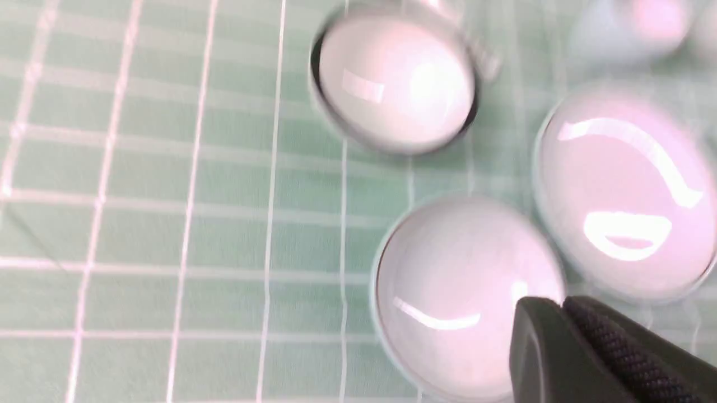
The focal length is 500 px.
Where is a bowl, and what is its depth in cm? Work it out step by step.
Location: (465, 291)
Opposite edges: (412, 383), (507, 206)
Size in pixels = √((507 − 412)² + (383 − 206)²) = 201 px
Physical size ≈ 13.8 cm
Depth = focal length × physical size ÷ size in pixels = 500 × 13.8 ÷ 201 = 34.3 cm
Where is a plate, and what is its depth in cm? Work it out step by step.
Location: (627, 191)
Opposite edges: (567, 95), (690, 292)
Size in pixels = √((690 − 567)² + (292 − 95)²) = 232 px
Physical size ≈ 17.6 cm
Depth = focal length × physical size ÷ size in pixels = 500 × 17.6 ÷ 232 = 37.9 cm
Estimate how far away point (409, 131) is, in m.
0.307
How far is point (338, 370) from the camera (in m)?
0.296
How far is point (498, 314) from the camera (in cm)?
33.9
